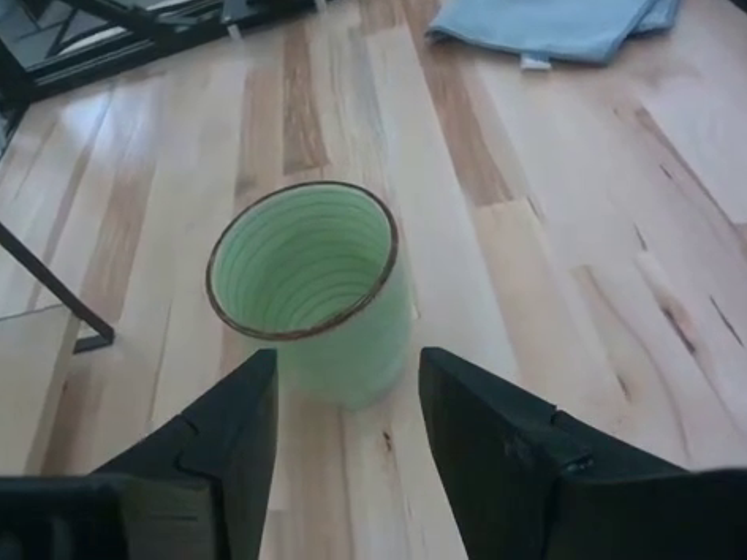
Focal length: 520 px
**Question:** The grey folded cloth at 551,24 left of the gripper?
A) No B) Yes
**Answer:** A

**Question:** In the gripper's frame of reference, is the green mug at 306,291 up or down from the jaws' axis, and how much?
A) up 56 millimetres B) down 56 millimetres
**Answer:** B

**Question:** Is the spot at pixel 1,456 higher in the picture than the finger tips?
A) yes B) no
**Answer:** B

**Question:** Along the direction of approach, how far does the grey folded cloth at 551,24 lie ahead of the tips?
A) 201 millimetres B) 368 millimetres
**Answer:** B

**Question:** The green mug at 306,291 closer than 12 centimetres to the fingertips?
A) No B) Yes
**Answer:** A

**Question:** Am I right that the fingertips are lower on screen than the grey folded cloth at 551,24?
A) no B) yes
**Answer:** B

